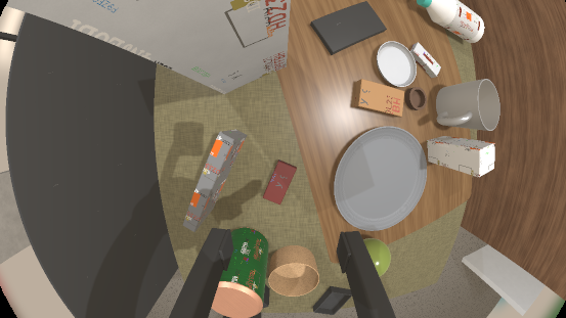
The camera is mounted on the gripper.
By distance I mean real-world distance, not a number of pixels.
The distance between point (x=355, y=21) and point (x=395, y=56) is 78 millimetres.
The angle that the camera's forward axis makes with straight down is 10 degrees.
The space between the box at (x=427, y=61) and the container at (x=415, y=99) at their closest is 40 millimetres.
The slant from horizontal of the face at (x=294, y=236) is 0 degrees.
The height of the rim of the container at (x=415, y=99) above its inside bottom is 11 millimetres.
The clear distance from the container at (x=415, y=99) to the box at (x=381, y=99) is 13 millimetres.
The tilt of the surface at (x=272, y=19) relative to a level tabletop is 90 degrees.
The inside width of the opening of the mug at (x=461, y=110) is 70 millimetres.
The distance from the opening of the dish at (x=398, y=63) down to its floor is 10 millimetres.
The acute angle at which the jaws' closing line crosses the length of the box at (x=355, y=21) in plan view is 32 degrees.
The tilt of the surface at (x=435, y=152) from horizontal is 90 degrees.
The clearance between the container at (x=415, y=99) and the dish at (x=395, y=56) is 7 millimetres.
